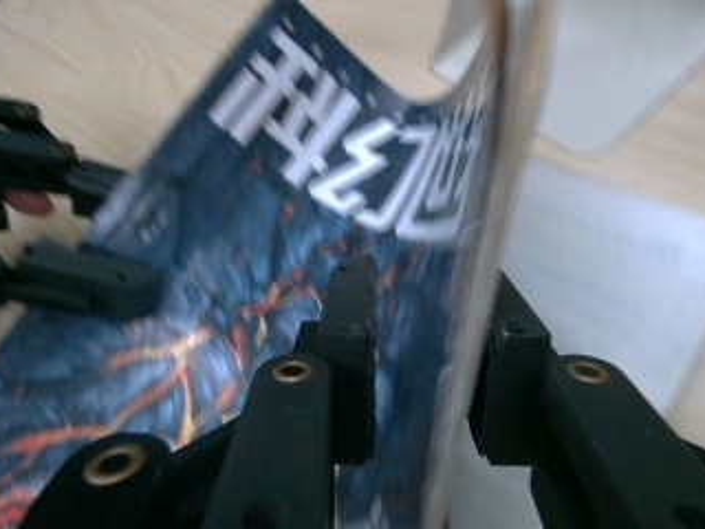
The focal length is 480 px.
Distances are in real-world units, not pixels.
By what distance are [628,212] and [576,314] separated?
4.1 centimetres

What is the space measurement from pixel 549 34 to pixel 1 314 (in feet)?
0.88

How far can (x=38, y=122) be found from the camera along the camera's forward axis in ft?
0.60

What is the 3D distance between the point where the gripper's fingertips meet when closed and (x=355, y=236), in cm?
6.9

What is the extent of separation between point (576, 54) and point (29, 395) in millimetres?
247

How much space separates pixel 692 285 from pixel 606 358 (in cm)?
3.5

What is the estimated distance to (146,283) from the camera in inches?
6.35

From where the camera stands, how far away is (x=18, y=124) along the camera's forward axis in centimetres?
18.0

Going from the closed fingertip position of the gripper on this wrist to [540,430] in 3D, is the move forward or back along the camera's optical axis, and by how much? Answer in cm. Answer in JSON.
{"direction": "back", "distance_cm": 4.6}

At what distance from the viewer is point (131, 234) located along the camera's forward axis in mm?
174

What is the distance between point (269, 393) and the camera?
6.6cm

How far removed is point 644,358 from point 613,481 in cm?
10.4

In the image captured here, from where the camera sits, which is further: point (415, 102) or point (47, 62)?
point (47, 62)

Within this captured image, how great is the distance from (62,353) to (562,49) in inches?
9.00

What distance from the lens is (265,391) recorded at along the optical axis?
2.61 inches

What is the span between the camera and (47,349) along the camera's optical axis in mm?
180

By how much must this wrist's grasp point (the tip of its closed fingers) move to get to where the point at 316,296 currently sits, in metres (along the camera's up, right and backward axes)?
(-0.005, -0.026, -0.059)

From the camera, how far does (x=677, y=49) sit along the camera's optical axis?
17.7cm

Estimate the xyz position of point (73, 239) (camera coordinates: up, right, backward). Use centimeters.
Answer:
(1.2, -13.0, -22.9)

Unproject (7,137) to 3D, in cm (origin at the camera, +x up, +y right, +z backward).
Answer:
(4.4, -12.0, -17.0)

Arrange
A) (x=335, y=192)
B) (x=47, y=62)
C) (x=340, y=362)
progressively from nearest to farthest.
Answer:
(x=340, y=362) → (x=335, y=192) → (x=47, y=62)

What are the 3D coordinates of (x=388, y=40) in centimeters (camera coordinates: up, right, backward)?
(10.7, 1.8, -22.8)

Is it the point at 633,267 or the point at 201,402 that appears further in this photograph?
the point at 201,402

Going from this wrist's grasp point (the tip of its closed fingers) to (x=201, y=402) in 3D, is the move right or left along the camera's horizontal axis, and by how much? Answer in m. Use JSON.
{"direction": "left", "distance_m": 0.065}

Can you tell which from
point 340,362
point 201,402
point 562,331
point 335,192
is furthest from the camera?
point 335,192

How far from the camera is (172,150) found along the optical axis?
0.585 ft
